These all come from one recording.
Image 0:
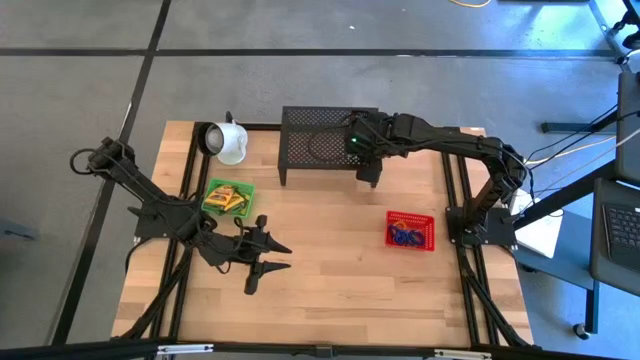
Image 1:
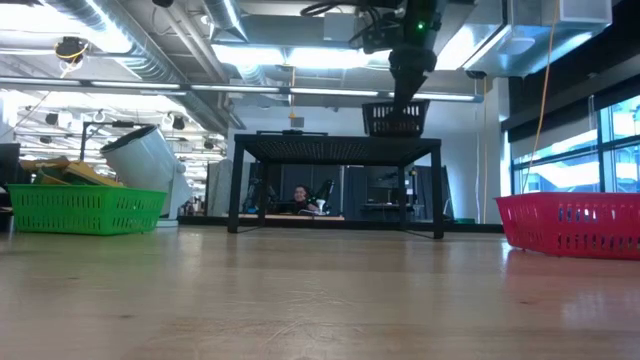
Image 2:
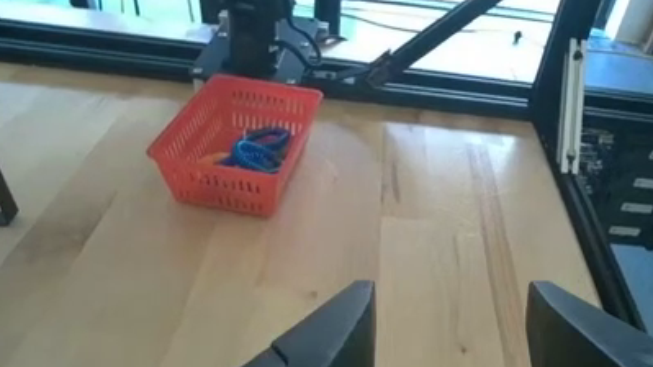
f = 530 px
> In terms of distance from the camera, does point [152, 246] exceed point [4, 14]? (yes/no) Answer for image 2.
No.
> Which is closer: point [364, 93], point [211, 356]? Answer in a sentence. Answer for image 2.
Of point [364, 93] and point [211, 356], the shallower in depth is point [211, 356].
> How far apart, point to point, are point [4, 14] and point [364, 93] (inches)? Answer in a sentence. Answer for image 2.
The actual distance between point [4, 14] and point [364, 93] is close to 18.6 inches.
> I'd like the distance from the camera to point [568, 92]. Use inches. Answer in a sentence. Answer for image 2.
Looking through the camera, point [568, 92] is about 23.0 inches away.
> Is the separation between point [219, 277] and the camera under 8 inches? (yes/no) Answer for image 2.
No.
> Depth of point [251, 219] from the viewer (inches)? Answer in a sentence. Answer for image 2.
The distance from the camera to point [251, 219] is 19.1 inches.
